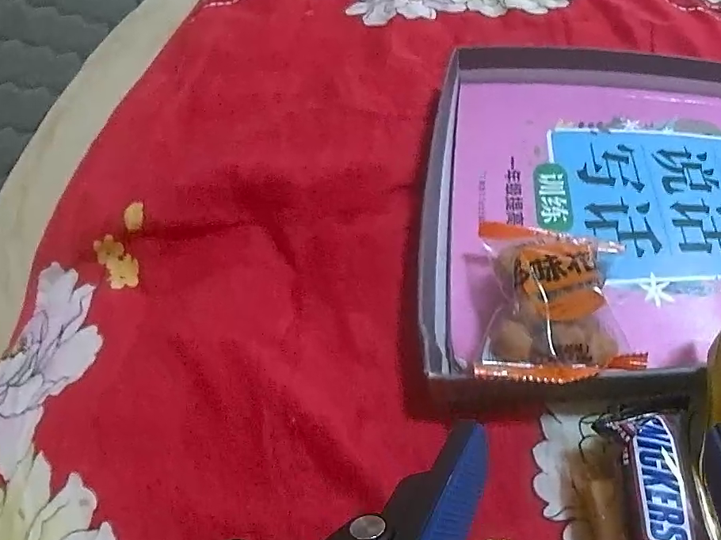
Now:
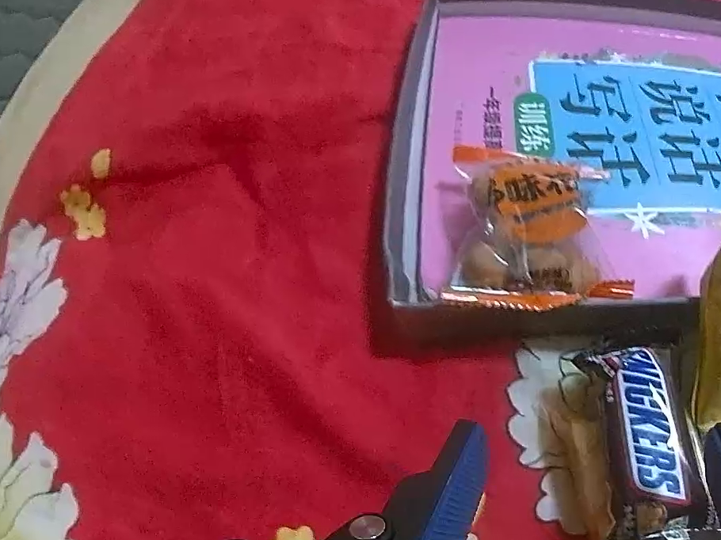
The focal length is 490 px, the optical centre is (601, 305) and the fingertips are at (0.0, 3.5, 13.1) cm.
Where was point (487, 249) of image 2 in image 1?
[514, 325]
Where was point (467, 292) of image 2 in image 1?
[497, 366]
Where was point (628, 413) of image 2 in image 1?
[642, 475]
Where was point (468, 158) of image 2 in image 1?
[494, 235]
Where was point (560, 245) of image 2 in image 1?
[580, 321]
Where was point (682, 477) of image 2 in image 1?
[690, 530]
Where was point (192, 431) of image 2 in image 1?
[233, 481]
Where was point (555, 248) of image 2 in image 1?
[575, 324]
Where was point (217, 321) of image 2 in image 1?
[256, 380]
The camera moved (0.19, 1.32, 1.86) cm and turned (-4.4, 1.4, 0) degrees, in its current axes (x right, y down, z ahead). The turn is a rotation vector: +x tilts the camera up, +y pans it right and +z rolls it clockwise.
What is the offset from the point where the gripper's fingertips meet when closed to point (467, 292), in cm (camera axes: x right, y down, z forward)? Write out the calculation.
In image 1: (497, 366)
Lens distortion: small
Corrected for the turn = (497, 366) rotated by (4.4, -1.4, 0) degrees = (485, 328)
Parallax in y = 328 - 292 = 36 px
Pixels from centre = 328 - 305 = 23 px
Depth = (focal length × move down - pixels from centre × move ahead) / parallax = (490 × 1.32 - 23 × 1.86) / 36 = (646.8 - 42.78) / 36 = 604.02 / 36 = 16.8 cm
Right of the camera = (x - centre x) × depth / focal length = (467 - 601) × 16.8 / 490 = -4.6 cm
Down from the camera = (y - centre y) × depth / focal length = (292 - 305) × 16.8 / 490 = -0.4 cm
From the fingertips = (right, down, depth) - fingertips = (-4.6, -0.4, 16.8) - (0.0, 3.5, 13.1) = (-4.6, -3.9, 3.7) cm
If I closed now, would that point be between the fingertips? no
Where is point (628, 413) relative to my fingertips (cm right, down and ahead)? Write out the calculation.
In image 1: (642, 475)
Lens distortion: too large to triangulate
Depth ≈ 15.5 cm
Right of the camera = (x - centre x) × depth / focal length = (628 - 601) × 15.5 / 490 = 0.9 cm
Down from the camera = (y - centre y) × depth / focal length = (413 - 305) × 15.5 / 490 = 3.4 cm
From the fingertips = (right, down, depth) - fingertips = (0.9, 3.4, 15.5) - (0.0, 3.5, 13.1) = (0.9, -0.1, 2.4) cm
If I closed now, would that point be between the fingertips? no
